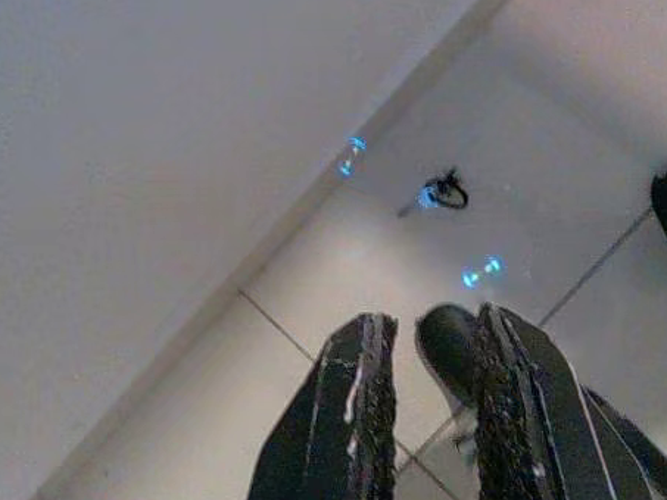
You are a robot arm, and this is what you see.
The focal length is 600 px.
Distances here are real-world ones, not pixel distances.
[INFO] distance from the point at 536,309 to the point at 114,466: 51.6 centimeters
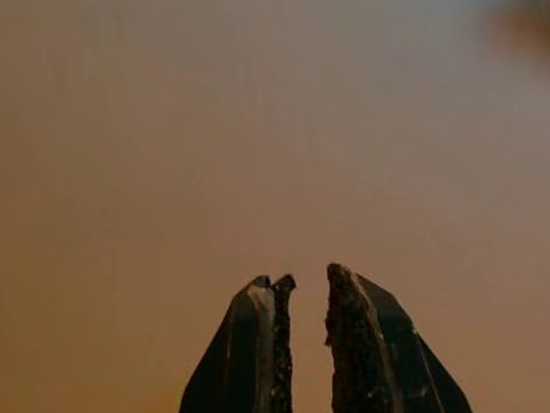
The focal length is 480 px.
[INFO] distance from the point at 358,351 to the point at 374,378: 0.9 centimeters
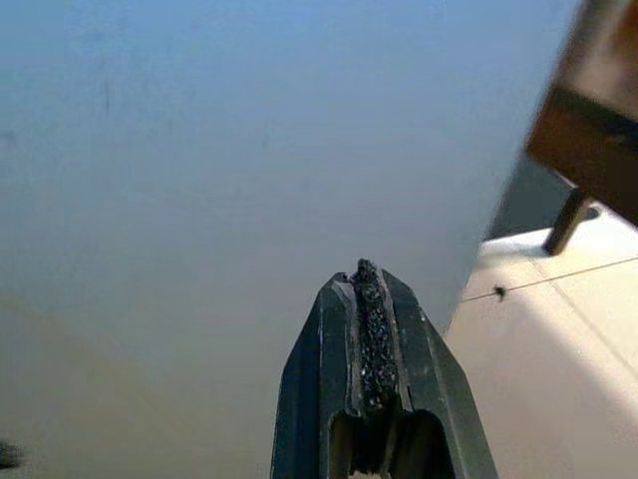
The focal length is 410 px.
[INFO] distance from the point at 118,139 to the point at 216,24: 8.5 centimeters
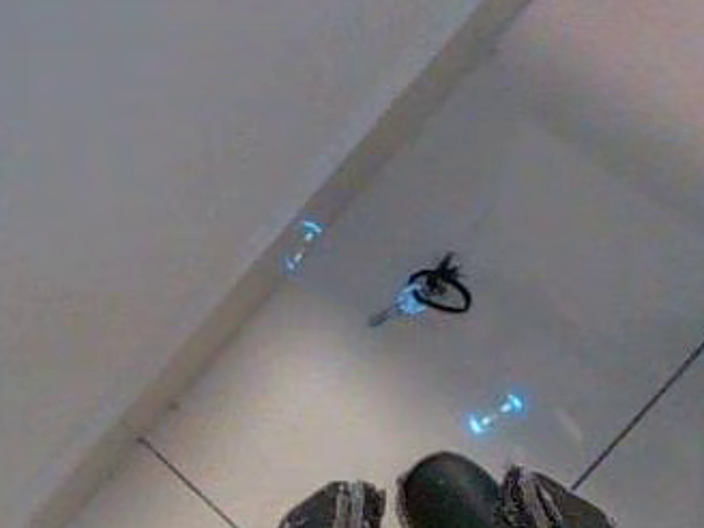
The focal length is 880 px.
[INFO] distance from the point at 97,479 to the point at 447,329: 28.7 centimeters
